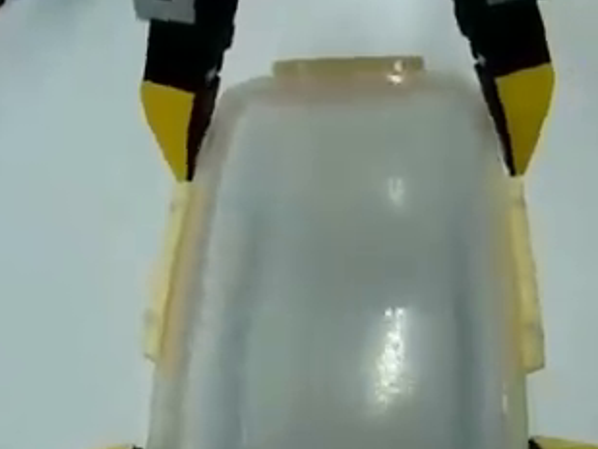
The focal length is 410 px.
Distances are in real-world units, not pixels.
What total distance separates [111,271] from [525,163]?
0.218 meters

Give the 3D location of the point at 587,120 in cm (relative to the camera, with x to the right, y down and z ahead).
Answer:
(18.4, -7.2, 21.2)

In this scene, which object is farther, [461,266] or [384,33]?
[384,33]

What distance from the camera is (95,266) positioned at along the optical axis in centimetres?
22.7

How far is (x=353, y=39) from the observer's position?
279 mm

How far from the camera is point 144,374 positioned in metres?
0.189

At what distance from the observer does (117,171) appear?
0.260 m

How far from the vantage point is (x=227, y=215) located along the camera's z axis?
0.189 meters

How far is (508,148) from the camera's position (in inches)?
5.26

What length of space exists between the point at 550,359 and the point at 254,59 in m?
0.270

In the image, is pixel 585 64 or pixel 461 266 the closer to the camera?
pixel 461 266

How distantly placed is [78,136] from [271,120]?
18.3cm

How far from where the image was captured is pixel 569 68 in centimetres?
23.5

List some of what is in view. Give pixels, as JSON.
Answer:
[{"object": "clear plastic container", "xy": [343, 318]}]

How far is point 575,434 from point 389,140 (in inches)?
6.52

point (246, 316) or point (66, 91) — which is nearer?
point (246, 316)

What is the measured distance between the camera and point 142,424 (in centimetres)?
17.7

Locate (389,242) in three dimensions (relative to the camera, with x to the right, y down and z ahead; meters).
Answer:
(0.039, 0.008, 0.172)
